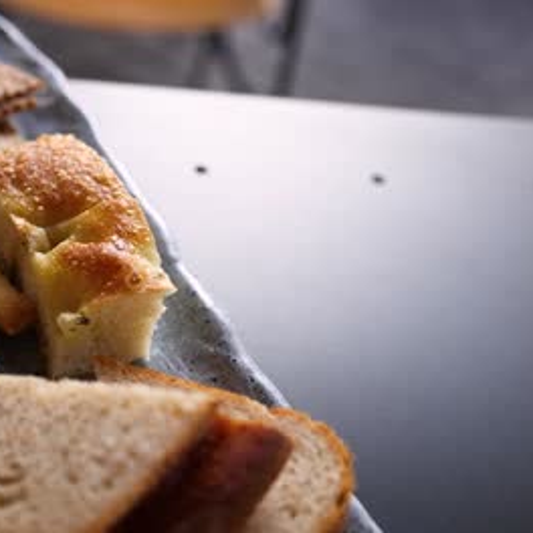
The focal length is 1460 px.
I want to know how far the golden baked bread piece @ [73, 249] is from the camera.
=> 45.4 cm
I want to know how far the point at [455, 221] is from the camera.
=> 55.0 cm
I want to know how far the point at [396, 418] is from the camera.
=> 46.1 cm
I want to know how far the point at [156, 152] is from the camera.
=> 56.6 cm
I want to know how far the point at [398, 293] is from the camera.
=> 50.9 cm
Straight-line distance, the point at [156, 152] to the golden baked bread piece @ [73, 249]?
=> 12.3 cm
